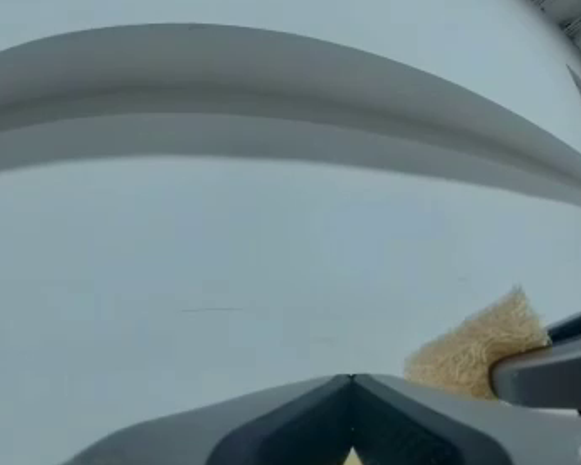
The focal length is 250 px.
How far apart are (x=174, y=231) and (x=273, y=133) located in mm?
245

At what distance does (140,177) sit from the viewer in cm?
40.8

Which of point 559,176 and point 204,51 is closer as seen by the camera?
point 204,51

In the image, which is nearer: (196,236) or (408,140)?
(196,236)

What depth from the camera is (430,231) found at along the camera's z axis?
49.3 centimetres

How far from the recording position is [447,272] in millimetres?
484

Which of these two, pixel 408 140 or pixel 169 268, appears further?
pixel 408 140

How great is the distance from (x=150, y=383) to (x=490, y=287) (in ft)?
2.442

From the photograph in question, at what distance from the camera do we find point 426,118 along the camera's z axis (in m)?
0.541

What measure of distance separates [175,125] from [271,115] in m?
0.175

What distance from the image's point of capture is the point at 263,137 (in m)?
0.460

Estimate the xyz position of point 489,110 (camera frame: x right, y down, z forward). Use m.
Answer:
(0.470, -0.311, 0.471)

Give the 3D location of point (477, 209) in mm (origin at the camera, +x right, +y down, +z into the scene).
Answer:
(469, -63, 534)

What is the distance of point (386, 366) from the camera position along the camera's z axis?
0.425 meters

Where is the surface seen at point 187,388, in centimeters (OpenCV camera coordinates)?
(-17.1, 24.2, 36.2)

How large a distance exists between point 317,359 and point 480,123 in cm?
70.0

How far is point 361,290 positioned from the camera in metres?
0.443

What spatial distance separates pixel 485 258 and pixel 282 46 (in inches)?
25.20

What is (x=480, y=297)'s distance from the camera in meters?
0.492

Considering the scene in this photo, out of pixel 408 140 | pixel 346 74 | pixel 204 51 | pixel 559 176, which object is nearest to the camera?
pixel 204 51

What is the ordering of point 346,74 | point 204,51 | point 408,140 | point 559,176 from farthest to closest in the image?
point 559,176, point 408,140, point 346,74, point 204,51

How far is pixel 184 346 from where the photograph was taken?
0.374m

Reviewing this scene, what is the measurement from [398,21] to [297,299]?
0.583m
